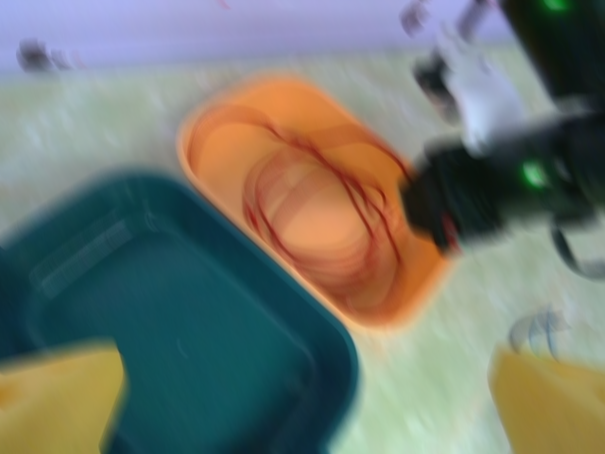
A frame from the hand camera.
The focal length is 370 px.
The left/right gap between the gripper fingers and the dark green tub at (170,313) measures eleven centimetres to the left.
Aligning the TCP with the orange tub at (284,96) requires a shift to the left.
